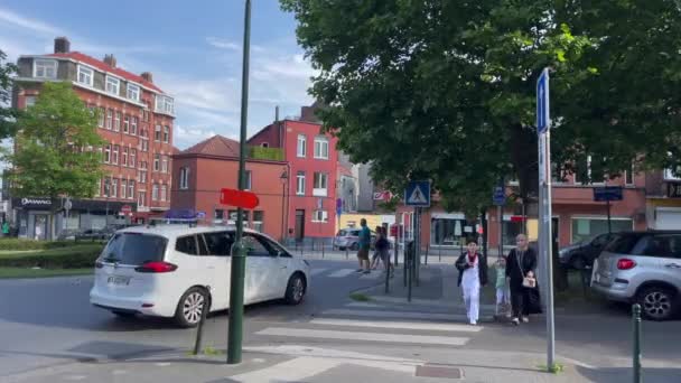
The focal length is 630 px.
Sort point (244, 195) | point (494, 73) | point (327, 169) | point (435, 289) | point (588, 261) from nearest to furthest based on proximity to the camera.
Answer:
point (244, 195)
point (494, 73)
point (435, 289)
point (588, 261)
point (327, 169)

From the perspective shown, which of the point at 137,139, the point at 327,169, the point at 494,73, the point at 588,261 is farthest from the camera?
the point at 137,139

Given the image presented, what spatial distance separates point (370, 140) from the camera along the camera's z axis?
12.9 metres

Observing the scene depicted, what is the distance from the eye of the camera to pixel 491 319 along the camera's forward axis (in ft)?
39.2

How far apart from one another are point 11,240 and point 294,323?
2757 cm

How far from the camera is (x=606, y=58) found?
1206 cm

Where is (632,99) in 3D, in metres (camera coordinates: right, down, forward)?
(5.78, -1.83, 12.56)

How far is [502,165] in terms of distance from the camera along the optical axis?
14.6m

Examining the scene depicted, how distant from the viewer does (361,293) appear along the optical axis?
1545 cm

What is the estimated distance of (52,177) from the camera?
39.7 metres

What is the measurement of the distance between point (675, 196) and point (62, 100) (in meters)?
38.3

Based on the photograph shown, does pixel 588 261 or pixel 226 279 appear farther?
pixel 588 261

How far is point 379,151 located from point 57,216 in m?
51.1

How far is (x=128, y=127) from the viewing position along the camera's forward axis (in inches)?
2584

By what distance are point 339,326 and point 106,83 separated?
5888 cm

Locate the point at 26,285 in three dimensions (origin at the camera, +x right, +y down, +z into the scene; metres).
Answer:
(-8.54, 2.54, 17.23)

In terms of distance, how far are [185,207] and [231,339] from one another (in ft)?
147

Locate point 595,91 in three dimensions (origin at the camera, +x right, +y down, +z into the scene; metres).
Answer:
(5.08, -2.00, 12.63)

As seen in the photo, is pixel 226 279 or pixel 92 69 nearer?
pixel 226 279

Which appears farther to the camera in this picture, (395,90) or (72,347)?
(395,90)

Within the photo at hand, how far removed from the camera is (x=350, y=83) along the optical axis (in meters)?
13.5

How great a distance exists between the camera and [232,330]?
7.68 metres

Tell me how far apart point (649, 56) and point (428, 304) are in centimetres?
670
